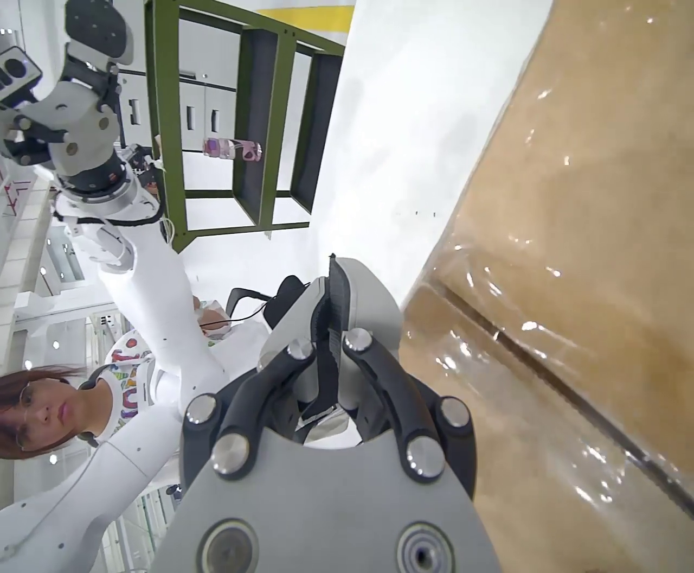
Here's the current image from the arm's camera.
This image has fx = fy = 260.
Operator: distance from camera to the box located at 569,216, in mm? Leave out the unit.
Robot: 68
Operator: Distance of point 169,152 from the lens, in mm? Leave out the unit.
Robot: 680
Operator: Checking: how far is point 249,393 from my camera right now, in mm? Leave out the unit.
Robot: 68
